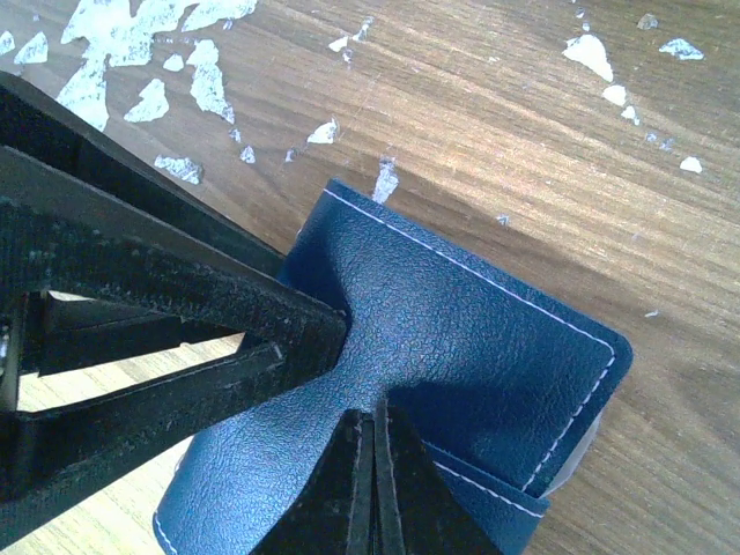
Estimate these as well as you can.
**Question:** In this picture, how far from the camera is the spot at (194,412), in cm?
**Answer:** 8.6 cm

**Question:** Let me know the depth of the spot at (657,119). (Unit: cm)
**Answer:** 10.3 cm

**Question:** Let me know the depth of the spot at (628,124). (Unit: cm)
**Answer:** 10.4 cm

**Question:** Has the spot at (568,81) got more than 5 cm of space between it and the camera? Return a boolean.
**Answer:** True

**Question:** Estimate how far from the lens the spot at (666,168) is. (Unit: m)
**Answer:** 0.101 m

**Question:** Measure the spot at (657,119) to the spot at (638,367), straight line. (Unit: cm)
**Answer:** 5.7 cm

